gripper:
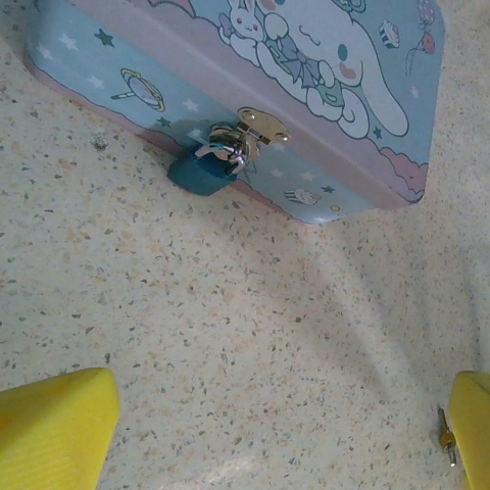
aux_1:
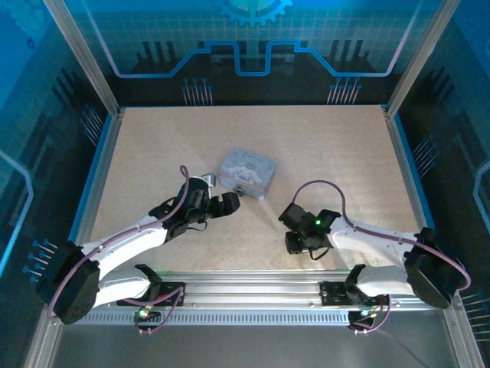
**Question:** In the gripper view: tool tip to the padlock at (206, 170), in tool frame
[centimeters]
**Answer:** 3.4 cm left, then 2.2 cm up, then 10.3 cm forward.

